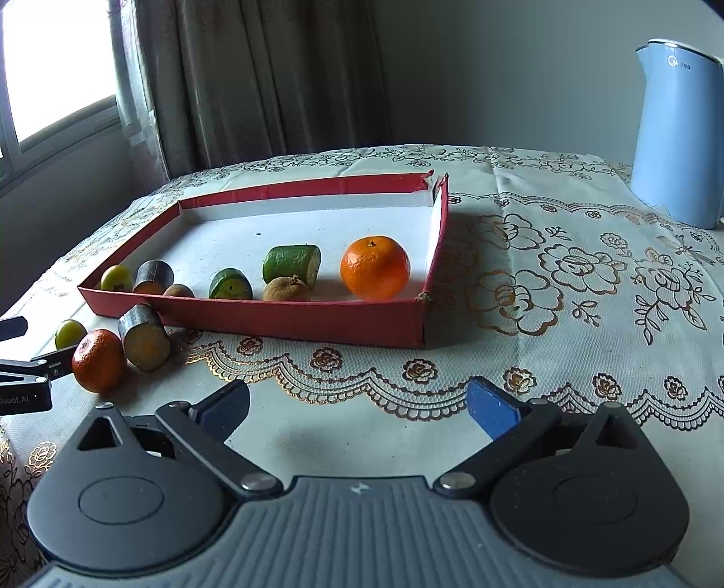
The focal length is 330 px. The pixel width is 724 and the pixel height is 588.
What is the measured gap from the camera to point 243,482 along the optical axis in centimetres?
5.6

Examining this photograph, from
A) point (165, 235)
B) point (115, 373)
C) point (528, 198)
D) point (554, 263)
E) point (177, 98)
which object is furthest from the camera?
point (177, 98)

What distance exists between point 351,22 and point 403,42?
21.1 cm

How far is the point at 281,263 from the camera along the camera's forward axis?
0.733ft

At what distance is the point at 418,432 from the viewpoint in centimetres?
14.6

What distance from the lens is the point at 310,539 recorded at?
0.042 m

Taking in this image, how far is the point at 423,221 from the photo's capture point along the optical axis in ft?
0.980

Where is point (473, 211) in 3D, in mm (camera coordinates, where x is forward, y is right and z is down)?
(313, 114, -89)

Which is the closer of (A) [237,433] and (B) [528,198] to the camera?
(A) [237,433]

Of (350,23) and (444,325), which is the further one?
(350,23)

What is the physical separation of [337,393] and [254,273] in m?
0.144

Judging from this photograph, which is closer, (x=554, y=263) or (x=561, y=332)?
(x=561, y=332)

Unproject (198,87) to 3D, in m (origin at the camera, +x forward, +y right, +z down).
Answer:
(0.636, -0.387, -0.517)

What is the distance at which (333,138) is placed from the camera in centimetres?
111.6

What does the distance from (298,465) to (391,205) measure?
260mm

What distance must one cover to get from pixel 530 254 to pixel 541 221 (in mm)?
72

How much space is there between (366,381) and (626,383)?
14.6 centimetres

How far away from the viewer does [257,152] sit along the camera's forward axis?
0.860 meters

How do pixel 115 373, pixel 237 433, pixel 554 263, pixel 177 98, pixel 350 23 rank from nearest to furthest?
pixel 237 433
pixel 115 373
pixel 554 263
pixel 177 98
pixel 350 23

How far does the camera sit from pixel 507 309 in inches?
7.83

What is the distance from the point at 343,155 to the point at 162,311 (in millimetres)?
426

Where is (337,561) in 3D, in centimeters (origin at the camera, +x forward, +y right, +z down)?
(3.8, -0.3, 3.7)

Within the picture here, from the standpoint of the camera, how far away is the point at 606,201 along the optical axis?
30.9 cm
